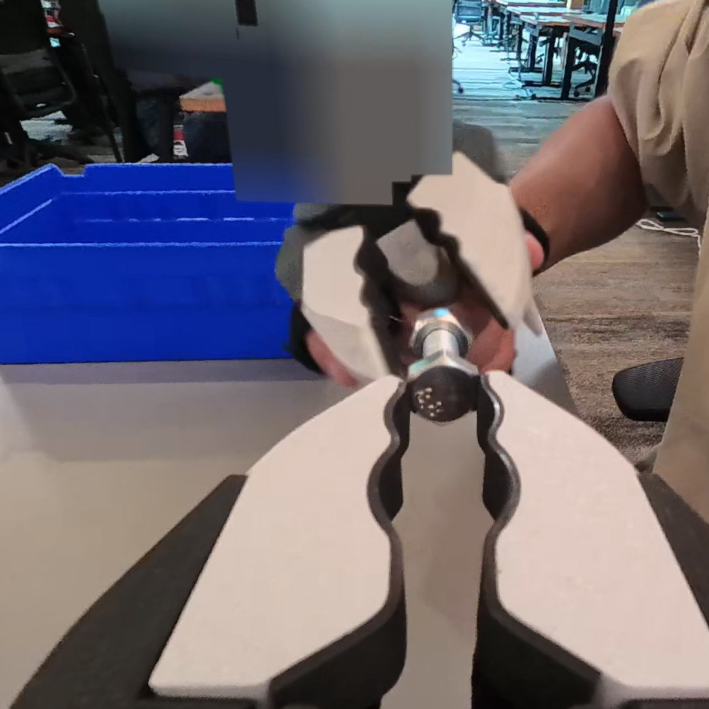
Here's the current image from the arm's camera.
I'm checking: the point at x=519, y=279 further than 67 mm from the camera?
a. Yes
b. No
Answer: a.
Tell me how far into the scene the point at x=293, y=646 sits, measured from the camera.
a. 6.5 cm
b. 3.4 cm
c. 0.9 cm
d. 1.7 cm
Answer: a.
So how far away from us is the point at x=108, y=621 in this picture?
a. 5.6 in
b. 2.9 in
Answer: b.
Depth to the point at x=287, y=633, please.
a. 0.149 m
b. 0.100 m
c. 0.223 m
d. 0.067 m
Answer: d.
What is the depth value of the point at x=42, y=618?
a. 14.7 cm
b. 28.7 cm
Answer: b.
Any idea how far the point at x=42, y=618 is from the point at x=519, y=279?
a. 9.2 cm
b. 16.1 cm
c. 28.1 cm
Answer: c.
